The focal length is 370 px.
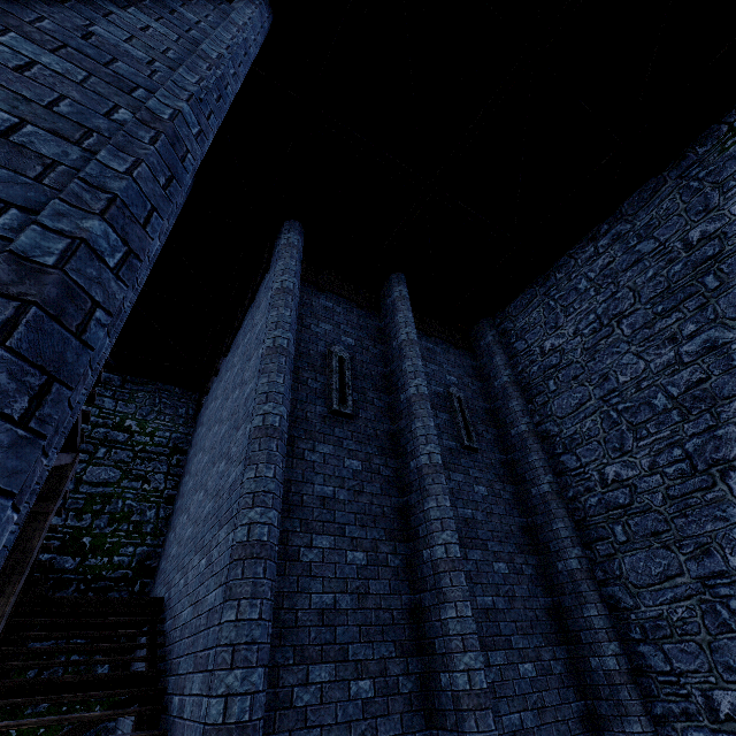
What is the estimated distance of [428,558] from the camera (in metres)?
5.71

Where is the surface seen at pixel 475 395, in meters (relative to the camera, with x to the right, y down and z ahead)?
(2.92, 0.73, 9.98)

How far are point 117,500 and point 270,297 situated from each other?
8036 mm

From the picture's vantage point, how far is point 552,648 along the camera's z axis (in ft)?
21.6

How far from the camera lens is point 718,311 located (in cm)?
660

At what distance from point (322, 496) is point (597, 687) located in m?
5.71

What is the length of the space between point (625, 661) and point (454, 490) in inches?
148

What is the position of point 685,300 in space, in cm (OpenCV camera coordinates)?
(612, -130, 709)

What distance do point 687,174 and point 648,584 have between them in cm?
816

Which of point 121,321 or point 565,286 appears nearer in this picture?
point 121,321

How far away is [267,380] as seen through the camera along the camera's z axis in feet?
18.5

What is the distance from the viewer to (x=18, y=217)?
1380 millimetres

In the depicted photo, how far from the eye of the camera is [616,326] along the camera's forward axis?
318 inches

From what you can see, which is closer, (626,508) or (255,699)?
(255,699)

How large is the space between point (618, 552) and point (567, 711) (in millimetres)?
2709

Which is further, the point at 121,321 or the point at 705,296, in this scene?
the point at 705,296

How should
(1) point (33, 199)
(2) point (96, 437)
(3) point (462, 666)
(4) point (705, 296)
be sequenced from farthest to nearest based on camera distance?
(2) point (96, 437) → (4) point (705, 296) → (3) point (462, 666) → (1) point (33, 199)

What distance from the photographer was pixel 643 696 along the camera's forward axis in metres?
5.95

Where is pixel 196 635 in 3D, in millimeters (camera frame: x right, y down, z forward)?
(-2099, 3264, 4492)

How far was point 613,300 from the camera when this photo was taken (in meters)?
8.32

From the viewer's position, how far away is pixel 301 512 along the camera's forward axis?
5.52m

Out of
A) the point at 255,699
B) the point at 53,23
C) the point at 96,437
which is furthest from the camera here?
the point at 96,437

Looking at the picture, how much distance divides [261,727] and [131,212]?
441cm
